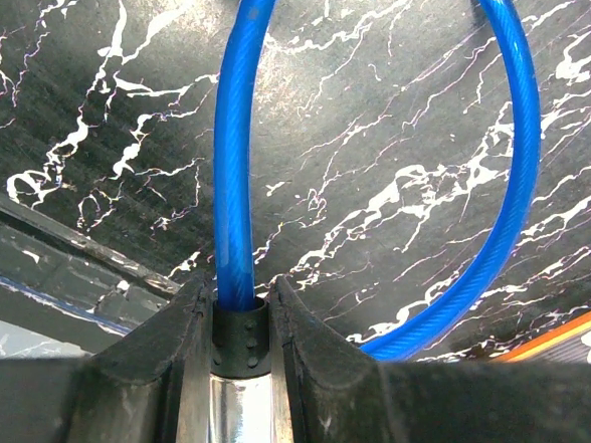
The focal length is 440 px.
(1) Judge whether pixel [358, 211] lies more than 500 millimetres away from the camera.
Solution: no
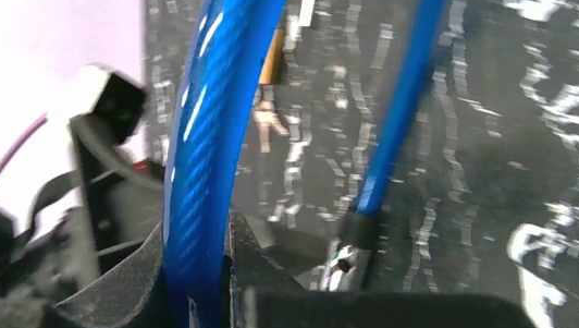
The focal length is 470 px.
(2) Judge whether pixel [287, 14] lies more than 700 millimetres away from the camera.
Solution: no
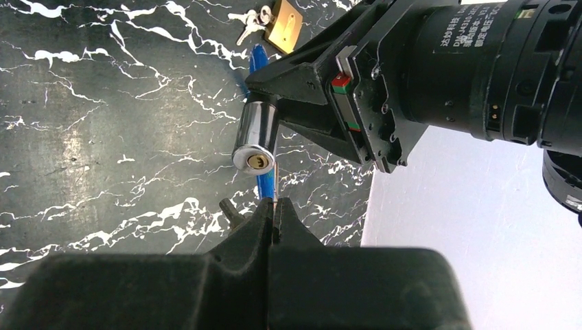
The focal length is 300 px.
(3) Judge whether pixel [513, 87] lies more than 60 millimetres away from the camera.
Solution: yes
